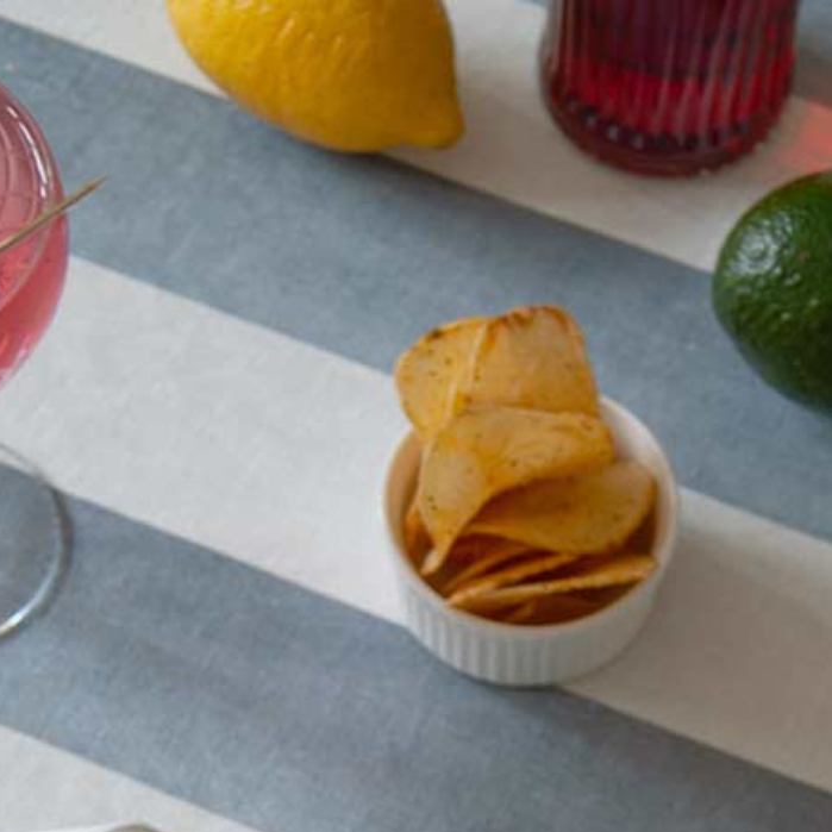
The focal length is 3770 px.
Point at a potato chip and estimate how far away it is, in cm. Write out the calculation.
Position in the image: (558, 585)
Edge pixels: (452, 605), (655, 565)
Apparent size = sqrt((655 - 452)^2 + (605 - 565)^2) = 207 px
True size ≈ 6.1 cm
Depth = focal length * true size / apparent size = 3770 * 6.1 / 207 = 111.1 cm
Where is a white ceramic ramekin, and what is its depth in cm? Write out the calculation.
Position in the image: (530, 642)
Edge pixels: (413, 633), (676, 529)
Apparent size = sqrt((676 - 413)^2 + (633 - 529)^2) = 283 px
True size ≈ 8.6 cm
Depth = focal length * true size / apparent size = 3770 * 8.6 / 283 = 114.6 cm
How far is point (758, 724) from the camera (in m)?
1.165
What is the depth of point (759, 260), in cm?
116.5
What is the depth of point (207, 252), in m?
1.244
